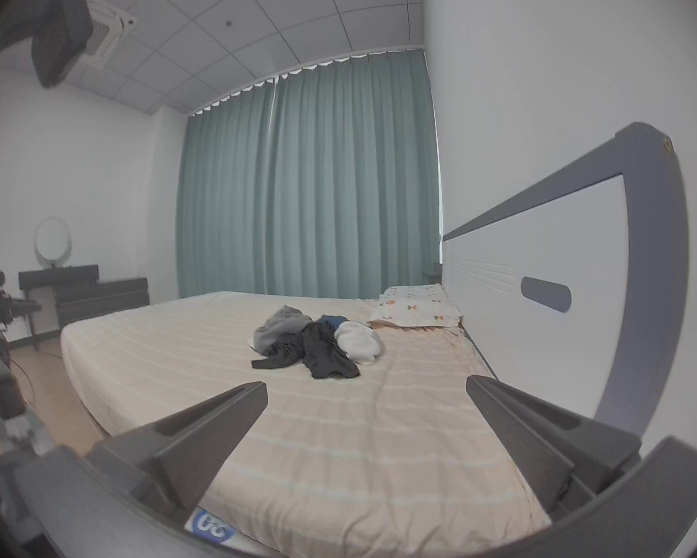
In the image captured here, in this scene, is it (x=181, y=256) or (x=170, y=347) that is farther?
(x=181, y=256)

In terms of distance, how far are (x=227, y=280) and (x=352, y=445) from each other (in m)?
2.51

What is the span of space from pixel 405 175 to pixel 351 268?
958 millimetres

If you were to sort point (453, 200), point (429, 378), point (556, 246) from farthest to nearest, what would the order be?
point (453, 200)
point (429, 378)
point (556, 246)

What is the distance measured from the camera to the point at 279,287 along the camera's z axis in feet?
7.20

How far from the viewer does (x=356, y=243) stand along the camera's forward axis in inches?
75.84

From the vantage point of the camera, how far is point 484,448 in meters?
0.28

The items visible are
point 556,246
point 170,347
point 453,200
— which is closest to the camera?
point 556,246

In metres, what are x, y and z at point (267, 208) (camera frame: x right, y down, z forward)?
(-0.840, -0.719, 2.127)

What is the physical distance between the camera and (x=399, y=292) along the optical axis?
4.261ft

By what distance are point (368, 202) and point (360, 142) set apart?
595mm

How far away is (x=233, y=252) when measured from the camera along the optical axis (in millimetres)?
2321

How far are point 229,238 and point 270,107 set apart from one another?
158.1cm

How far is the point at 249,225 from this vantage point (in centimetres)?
222.1

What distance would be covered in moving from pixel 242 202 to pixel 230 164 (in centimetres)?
54.3

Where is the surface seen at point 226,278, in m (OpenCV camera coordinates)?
(-1.428, 0.000, 2.383)

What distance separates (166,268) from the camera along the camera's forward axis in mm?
2510

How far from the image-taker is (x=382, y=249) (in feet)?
6.20

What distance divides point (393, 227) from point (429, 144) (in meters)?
0.82

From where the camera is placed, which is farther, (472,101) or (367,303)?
(367,303)

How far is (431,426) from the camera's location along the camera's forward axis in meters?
0.37

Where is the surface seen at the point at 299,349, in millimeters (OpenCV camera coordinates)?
(-160, 226, 681)
